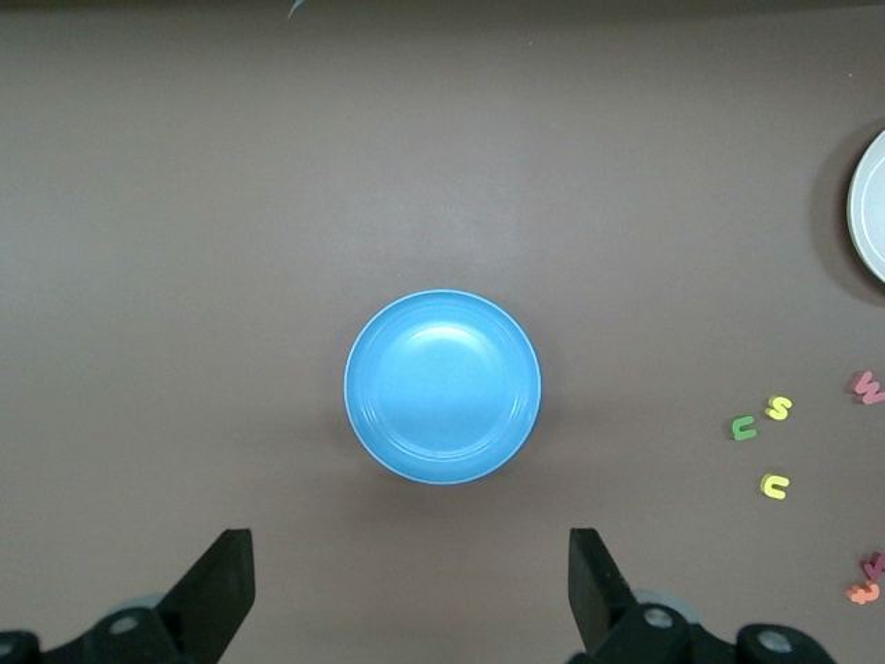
the blue plate at (440, 374) forward separation from the gripper tips along the approach axis:
39.2 cm
the blue plate at (440, 374) lateral offset from the jaws:
0.3 cm right
